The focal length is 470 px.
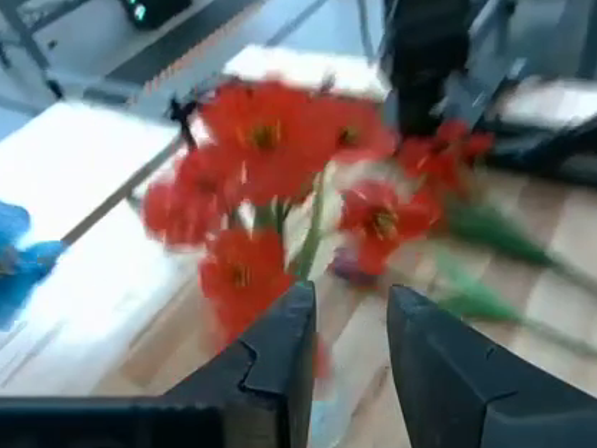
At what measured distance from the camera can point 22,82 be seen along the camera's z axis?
317.8 cm

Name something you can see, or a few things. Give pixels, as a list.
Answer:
- red flowers (271, 168)

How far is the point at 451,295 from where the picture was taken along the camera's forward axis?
1.327 ft

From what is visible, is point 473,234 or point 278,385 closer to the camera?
point 278,385

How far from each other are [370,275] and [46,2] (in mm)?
3607

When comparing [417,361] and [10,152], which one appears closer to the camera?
[417,361]

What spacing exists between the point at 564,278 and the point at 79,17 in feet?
13.474

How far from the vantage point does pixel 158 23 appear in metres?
3.342

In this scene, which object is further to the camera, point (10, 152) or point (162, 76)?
point (162, 76)

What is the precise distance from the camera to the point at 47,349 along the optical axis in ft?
1.554

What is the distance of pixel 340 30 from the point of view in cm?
267.7

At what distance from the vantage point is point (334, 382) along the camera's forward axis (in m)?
0.381

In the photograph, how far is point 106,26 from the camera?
352.1cm

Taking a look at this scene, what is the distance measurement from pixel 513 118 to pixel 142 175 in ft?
1.383

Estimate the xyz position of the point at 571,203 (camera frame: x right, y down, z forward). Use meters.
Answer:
(0.272, -0.020, 0.449)

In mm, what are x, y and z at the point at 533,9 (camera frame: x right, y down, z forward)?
(1142, -1043, 2200)

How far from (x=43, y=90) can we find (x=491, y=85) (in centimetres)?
315.0

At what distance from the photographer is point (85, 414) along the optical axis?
0.117ft
